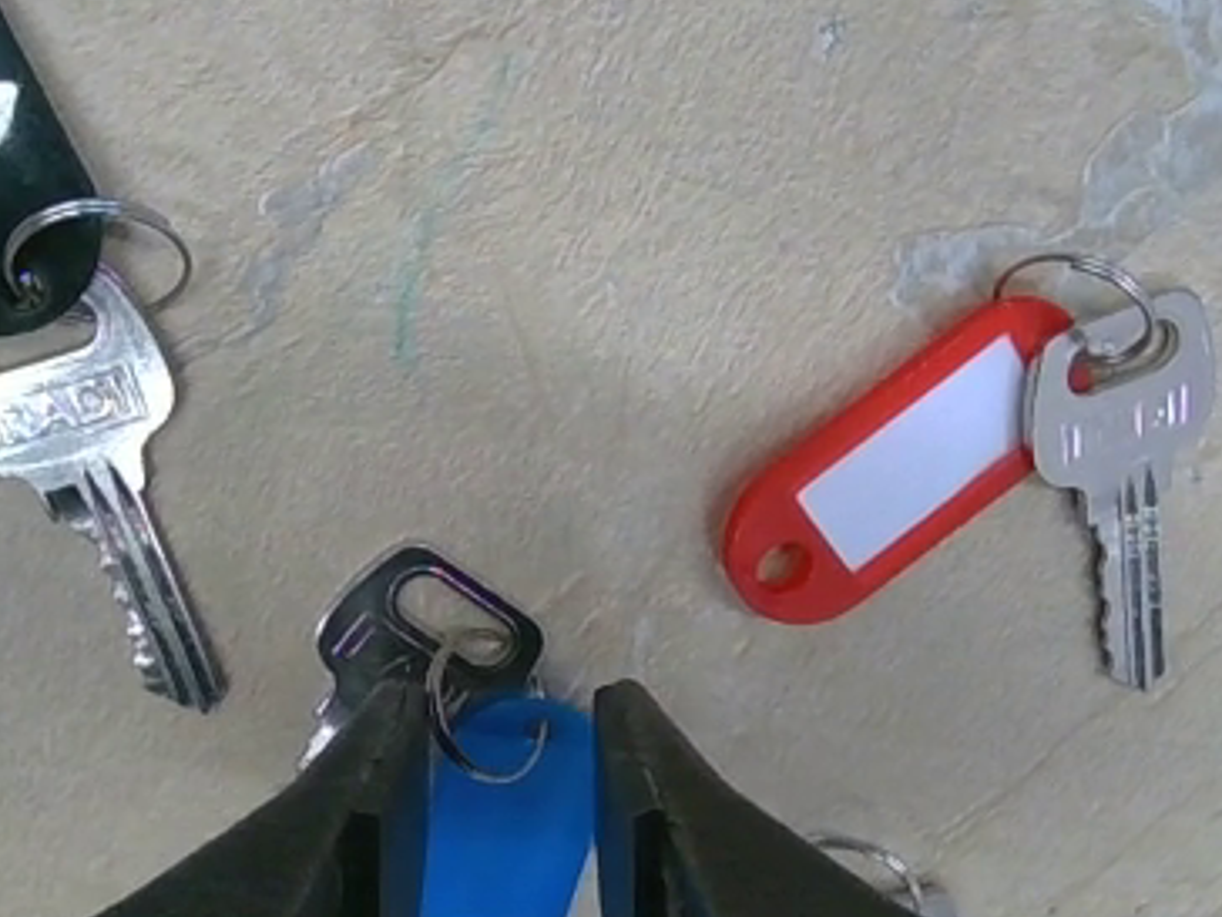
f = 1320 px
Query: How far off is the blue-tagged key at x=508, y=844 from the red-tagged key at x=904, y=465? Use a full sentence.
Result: A straight line from the red-tagged key at x=904, y=465 to the blue-tagged key at x=508, y=844 would be 7 cm long.
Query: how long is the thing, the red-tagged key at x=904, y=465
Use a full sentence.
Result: The actual length of the red-tagged key at x=904, y=465 is close to 4 cm.
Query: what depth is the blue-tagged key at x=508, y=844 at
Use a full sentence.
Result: Looking through the camera, the blue-tagged key at x=508, y=844 is about 16 cm away.
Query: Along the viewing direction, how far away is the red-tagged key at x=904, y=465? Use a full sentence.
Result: Measured from the camera, the red-tagged key at x=904, y=465 is 15 cm away.
